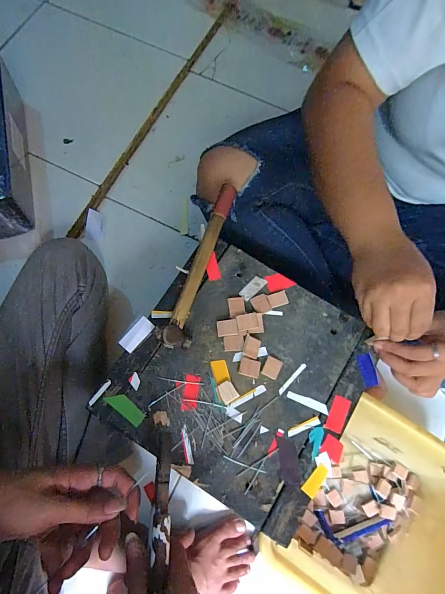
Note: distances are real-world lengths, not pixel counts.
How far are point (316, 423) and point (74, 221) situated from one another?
573mm

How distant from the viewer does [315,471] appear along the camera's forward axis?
0.357 meters

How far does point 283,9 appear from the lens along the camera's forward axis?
0.891 m

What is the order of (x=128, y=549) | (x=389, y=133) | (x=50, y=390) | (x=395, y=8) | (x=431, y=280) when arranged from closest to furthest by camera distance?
(x=128, y=549) < (x=431, y=280) < (x=395, y=8) < (x=50, y=390) < (x=389, y=133)

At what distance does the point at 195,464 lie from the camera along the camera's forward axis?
1.102 feet

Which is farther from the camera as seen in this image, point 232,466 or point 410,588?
point 410,588

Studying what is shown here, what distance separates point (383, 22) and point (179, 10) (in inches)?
26.64

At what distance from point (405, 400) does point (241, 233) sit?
0.429 metres

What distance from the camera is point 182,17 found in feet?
2.799

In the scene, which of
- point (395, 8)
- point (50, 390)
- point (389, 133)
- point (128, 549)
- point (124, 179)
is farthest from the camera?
point (124, 179)

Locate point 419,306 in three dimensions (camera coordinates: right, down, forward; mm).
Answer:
(179, 15, 331)

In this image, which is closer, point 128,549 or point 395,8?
point 128,549

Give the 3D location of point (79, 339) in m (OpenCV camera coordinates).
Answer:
(-0.224, 0.071, 0.455)

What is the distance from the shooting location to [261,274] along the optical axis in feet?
1.432

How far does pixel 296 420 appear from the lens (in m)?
0.376

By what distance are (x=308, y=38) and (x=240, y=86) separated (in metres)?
0.211

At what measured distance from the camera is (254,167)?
48.0cm

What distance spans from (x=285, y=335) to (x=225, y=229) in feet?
0.627

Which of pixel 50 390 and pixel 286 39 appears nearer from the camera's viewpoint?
pixel 50 390

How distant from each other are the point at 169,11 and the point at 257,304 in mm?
852

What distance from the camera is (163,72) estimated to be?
85.9cm

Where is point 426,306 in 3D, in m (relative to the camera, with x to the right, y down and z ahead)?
(0.184, 0.016, 0.329)

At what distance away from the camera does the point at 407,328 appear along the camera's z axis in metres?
0.342
